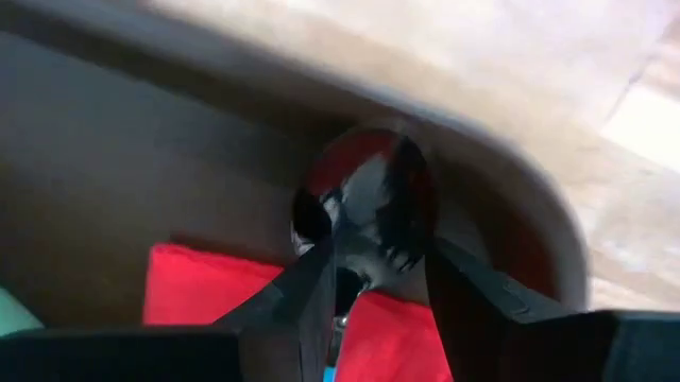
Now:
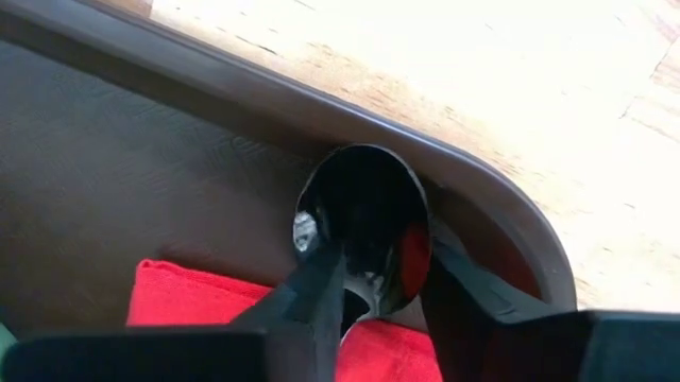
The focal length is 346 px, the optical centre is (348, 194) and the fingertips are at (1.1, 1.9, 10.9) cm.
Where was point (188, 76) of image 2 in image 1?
[190, 62]
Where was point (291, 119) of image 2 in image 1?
[294, 99]
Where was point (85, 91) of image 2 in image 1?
[91, 83]
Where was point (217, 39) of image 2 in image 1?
[216, 22]
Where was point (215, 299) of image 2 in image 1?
[226, 282]
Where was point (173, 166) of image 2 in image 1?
[179, 153]
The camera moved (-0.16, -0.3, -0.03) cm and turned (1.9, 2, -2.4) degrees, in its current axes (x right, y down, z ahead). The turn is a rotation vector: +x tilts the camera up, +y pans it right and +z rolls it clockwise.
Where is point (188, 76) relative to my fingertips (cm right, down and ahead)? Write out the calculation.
Match in image 1: (190, 62)
Lens distortion: small
Without the rotation = (190, 62) rotated by (-1.9, -2, 2.4) degrees = (183, 66)
Disparity in y = 66 − 76 = -10 px
Pixels from centre = 66 − 194 = -128 px
Depth = (focal length × move down − pixels from centre × move ahead) ÷ disparity = (346 × (-0.3) − (-128) × (-0.03)) ÷ (-10) = (-103.8 − 3.84) ÷ (-10) = -107.64 ÷ (-10) = 10.8 cm
Right of the camera = (x − centre x) × depth ÷ focal length = (188 − 348) × 10.8 ÷ 346 = -5.0 cm
Down from the camera = (y − centre y) × depth ÷ focal length = (76 − 194) × 10.8 ÷ 346 = -3.7 cm
From the fingertips = (right, down, depth) − fingertips = (-5.0, -3.7, 10.8) − (1.1, 1.9, 10.9) = (-6.1, -5.6, -0.1) cm
Between the fingers? no
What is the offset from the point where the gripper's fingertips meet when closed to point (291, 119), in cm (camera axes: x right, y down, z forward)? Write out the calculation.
Match in image 1: (294, 99)
Lens distortion: small
Without the rotation = (294, 99) rotated by (-1.9, -2, 2.4) degrees = (286, 108)
Disparity in y = 108 − 119 = -11 px
Pixels from centre = 108 − 194 = -86 px
Depth = (focal length × move down − pixels from centre × move ahead) ÷ disparity = (346 × (-0.3) − (-86) × (-0.03)) ÷ (-11) = (-103.8 − 2.58) ÷ (-11) = -106.38 ÷ (-11) = 9.7 cm
Right of the camera = (x − centre x) × depth ÷ focal length = (291 − 348) × 9.7 ÷ 346 = -1.6 cm
Down from the camera = (y − centre y) × depth ÷ focal length = (119 − 194) × 9.7 ÷ 346 = -2.1 cm
From the fingertips = (right, down, depth) − fingertips = (-1.6, -2.1, 9.7) − (1.1, 1.9, 10.9) = (-2.7, -4.0, -1.2) cm
Between the fingers? no
